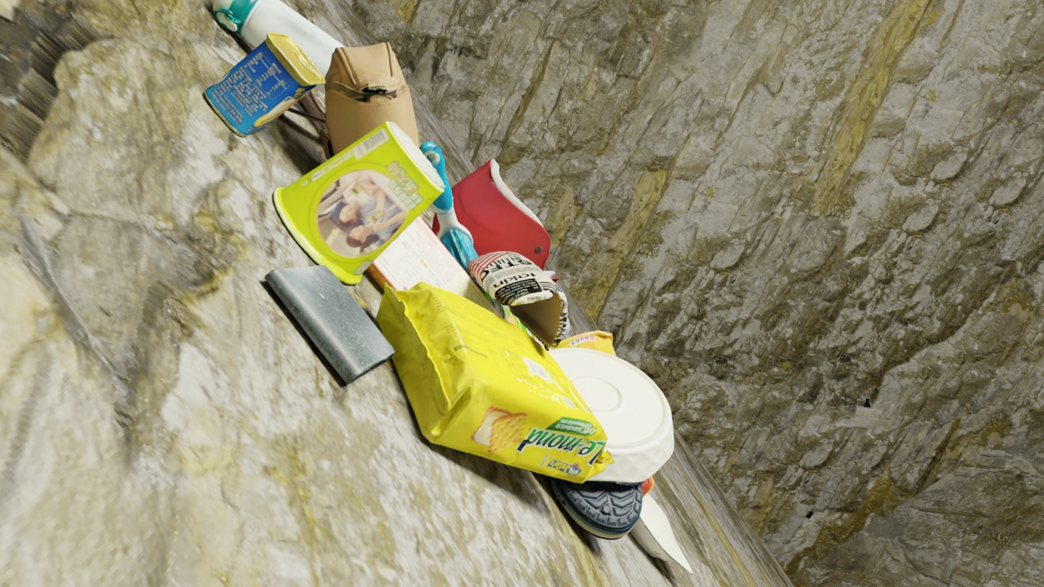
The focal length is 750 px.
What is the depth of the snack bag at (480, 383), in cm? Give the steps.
Endpoints: (385, 288), (611, 462)
Real span ≈ 26.6 cm
Apparent span = √((611 − 385)² + (462 − 288)²) = 285 px
Depth = focal length × real span ÷ apparent span = 750 × 26.6 ÷ 285 = 70.0 cm
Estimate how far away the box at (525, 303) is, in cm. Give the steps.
Endpoints: (473, 259), (563, 338)
Real span ≈ 12.6 cm
Apparent span = √((563 − 473)² + (338 − 259)²) = 120 px
Depth = focal length × real span ÷ apparent span = 750 × 12.6 ÷ 120 = 78.8 cm
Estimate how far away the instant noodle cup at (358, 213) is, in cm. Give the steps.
Endpoints: (302, 249), (419, 148)
Real span ≈ 14.0 cm
Apparent span = √((419 − 302)² + (249 − 148)²) = 155 px
Depth = focal length × real span ÷ apparent span = 750 × 14.0 ÷ 155 = 67.7 cm
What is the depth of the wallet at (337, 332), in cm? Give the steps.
Endpoints: (276, 268), (360, 376)
Real span ≈ 10.6 cm
Apparent span = √((360 − 276)² + (376 − 268)²) = 137 px
Depth = focal length × real span ÷ apparent span = 750 × 10.6 ÷ 137 = 58.0 cm
